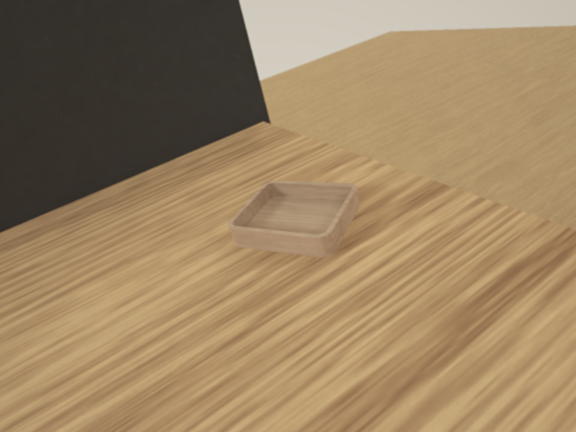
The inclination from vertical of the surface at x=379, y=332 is 90 deg.
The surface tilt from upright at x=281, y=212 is 90 deg.
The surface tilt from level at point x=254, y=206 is 88 deg.
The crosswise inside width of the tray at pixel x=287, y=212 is 0.07 meters.
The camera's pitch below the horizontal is 32 deg.
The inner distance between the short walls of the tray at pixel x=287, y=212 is 0.09 meters.
